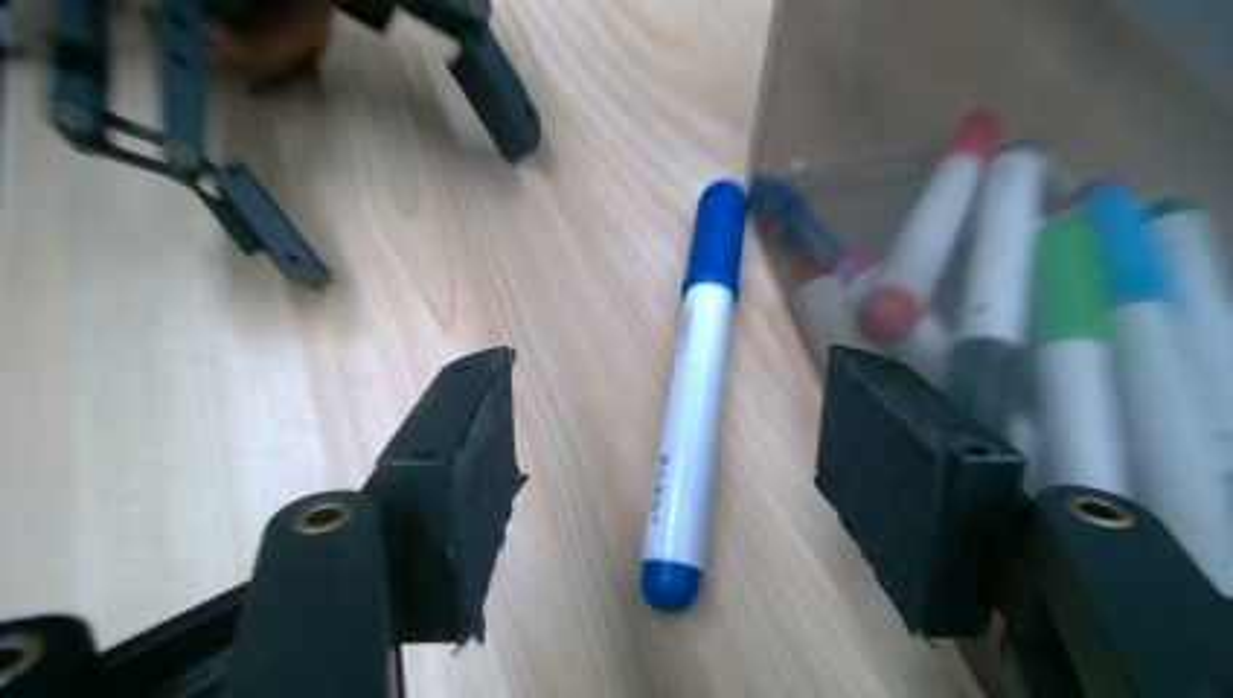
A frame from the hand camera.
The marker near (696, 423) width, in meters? 0.014 meters.
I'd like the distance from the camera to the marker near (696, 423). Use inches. 6.5 inches.
